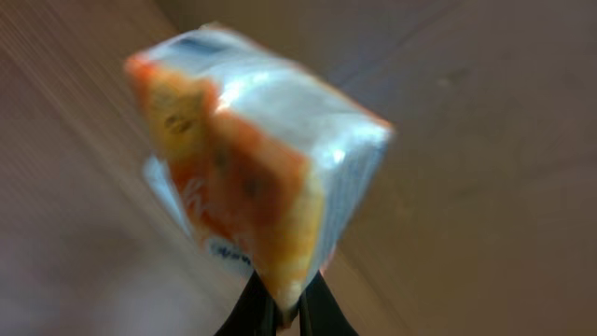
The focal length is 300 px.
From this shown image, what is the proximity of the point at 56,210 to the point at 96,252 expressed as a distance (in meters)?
0.045

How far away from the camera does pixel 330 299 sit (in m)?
0.069

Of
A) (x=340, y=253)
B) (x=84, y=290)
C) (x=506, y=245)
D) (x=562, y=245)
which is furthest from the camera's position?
(x=340, y=253)

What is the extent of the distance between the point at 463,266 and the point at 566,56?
0.723 feet

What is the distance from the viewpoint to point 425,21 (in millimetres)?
226

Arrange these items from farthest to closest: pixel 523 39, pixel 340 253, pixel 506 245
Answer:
pixel 340 253 > pixel 506 245 > pixel 523 39

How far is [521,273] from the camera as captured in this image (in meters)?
0.287

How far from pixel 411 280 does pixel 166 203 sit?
303 mm

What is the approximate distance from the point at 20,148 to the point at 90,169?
0.048 meters

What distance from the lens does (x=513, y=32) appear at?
20.0 centimetres

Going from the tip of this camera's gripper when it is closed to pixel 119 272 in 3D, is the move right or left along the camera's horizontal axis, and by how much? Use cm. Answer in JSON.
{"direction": "left", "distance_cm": 14.5}

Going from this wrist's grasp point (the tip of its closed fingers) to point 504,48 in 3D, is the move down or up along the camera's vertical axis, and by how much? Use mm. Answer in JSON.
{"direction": "up", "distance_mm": 117}

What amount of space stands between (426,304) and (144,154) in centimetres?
37.9

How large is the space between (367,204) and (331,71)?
0.157 m

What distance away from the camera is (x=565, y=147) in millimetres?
216

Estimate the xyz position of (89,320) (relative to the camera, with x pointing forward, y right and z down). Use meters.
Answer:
(0.226, -0.156, 0.116)

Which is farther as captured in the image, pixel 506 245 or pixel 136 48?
pixel 136 48

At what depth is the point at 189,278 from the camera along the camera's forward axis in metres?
0.278

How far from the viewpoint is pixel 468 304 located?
0.346m

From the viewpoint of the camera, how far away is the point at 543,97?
209 millimetres

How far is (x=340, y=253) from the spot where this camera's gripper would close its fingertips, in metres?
0.318

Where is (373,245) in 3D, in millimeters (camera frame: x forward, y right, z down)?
(381, 98, 98)

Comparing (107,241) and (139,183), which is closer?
(107,241)

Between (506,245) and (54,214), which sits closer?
(54,214)

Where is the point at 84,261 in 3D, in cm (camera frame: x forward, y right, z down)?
(23.6, -16.6, 7.5)

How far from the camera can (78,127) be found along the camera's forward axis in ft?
0.860

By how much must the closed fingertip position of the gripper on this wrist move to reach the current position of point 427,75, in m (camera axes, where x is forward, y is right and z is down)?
(0.149, 0.107, -0.109)
